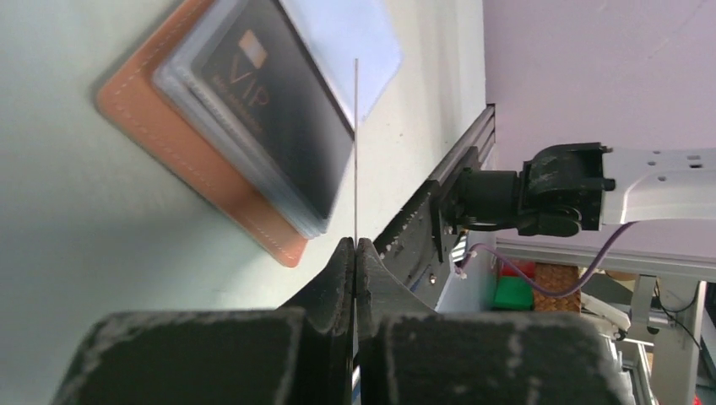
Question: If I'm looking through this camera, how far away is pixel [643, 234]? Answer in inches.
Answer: approx. 26in

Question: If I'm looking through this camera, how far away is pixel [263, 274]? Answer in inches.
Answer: approx. 6in

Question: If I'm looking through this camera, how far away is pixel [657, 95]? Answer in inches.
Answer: approx. 22in

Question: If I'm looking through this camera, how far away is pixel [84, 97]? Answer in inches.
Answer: approx. 4in

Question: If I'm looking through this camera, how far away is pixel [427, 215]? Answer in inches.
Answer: approx. 14in

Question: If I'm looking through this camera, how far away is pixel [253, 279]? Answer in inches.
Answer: approx. 6in

